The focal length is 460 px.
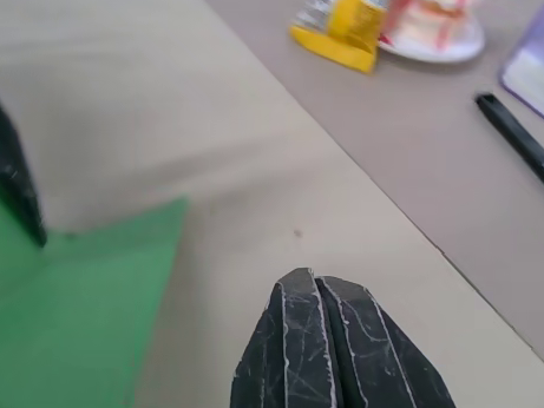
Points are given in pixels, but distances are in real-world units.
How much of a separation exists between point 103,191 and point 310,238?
9.5 cm

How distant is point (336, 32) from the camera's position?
1.019 feet

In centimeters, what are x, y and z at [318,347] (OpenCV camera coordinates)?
(0.7, 2.1, 6.5)

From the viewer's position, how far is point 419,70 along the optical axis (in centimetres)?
32.5

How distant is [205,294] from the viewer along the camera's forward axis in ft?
0.596

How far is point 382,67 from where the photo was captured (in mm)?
320

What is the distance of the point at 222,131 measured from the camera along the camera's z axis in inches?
9.77

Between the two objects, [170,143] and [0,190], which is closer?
[0,190]

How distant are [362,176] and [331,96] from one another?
0.227 feet

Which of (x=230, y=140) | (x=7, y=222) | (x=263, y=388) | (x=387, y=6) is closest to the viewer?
(x=263, y=388)

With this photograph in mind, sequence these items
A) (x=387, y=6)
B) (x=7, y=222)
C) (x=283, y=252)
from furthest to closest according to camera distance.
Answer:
(x=387, y=6)
(x=283, y=252)
(x=7, y=222)

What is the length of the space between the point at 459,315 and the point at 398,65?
19.7 centimetres

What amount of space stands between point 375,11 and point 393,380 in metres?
0.288

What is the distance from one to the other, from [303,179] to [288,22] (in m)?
0.156

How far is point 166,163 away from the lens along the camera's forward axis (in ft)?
0.744

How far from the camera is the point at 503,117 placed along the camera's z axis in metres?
0.292

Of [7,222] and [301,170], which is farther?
[301,170]

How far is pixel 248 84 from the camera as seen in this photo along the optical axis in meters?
0.279

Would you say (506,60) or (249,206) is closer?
(249,206)

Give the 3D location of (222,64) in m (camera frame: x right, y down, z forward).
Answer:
(-0.030, -0.085, 0.289)

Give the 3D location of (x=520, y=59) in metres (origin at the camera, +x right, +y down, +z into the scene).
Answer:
(0.170, -0.099, 0.315)

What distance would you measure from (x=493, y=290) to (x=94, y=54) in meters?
0.249

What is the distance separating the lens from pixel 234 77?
0.282m
